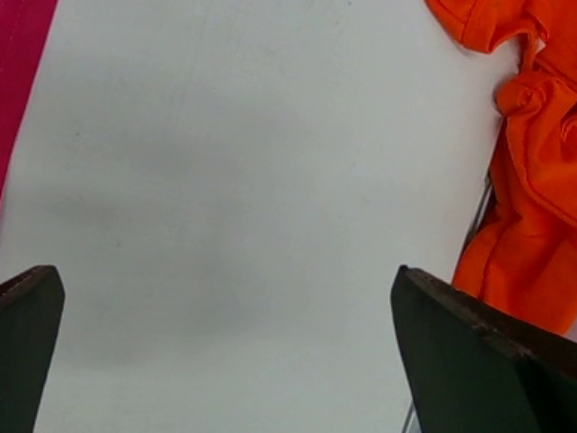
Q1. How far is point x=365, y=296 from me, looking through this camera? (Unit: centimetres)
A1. 34.0 centimetres

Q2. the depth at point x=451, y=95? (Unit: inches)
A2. 13.3 inches

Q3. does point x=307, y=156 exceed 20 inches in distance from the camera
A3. nope

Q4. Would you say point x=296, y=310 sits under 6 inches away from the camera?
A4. nope

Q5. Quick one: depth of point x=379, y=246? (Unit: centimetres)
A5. 33.6 centimetres

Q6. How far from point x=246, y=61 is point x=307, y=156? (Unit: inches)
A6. 2.3 inches

